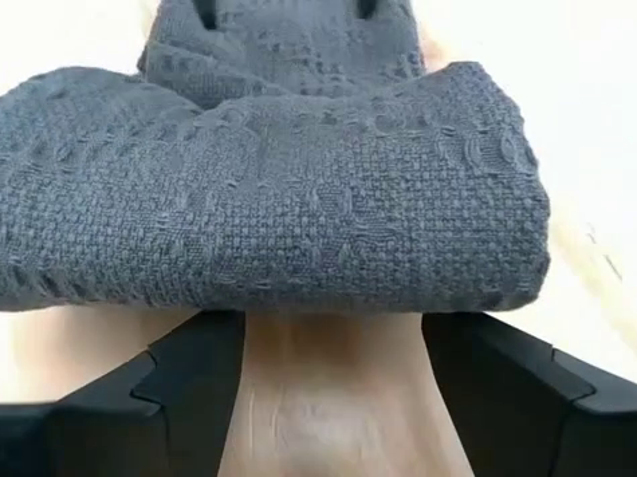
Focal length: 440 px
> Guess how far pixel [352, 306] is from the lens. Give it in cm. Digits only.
8.0
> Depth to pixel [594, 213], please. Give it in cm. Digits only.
15.4
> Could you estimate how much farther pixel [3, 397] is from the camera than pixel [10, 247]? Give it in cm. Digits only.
3.1
